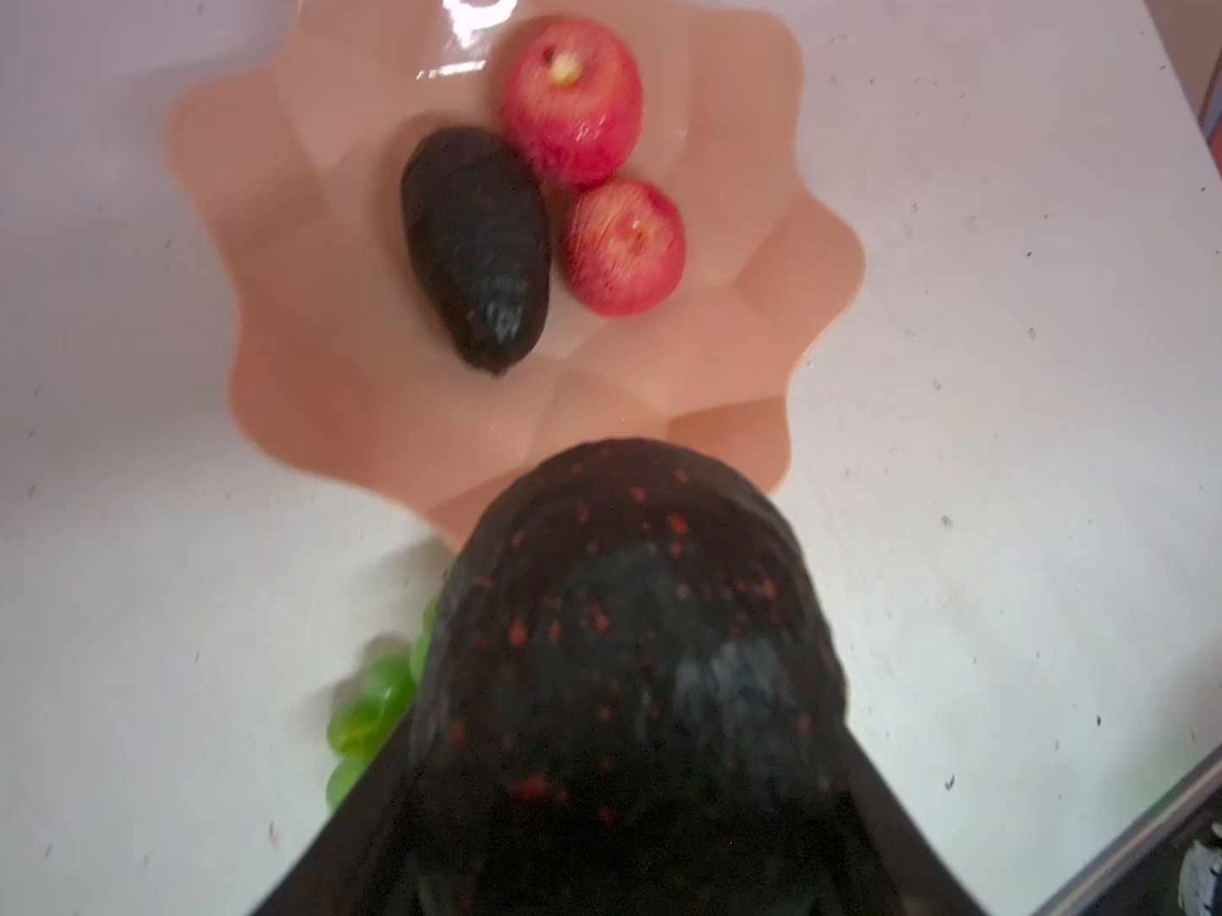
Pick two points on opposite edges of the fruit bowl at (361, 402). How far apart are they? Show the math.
Real span: about 23.2 cm
Opposite edges: (219, 251), (794, 153)
Span in the image = sqrt((794 - 219)^2 + (251 - 153)^2) = 583 px
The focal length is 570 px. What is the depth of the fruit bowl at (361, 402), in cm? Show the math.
Depth = focal length * real span / span in the image = 570 * 23.2 / 583 = 22.7 cm
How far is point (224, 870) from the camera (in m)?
0.219
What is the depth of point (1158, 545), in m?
0.343
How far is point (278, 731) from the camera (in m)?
0.228
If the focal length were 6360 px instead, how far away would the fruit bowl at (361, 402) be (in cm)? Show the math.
Depth = focal length * real span / span in the image = 6360 * 23.2 / 583 = 253.1 cm
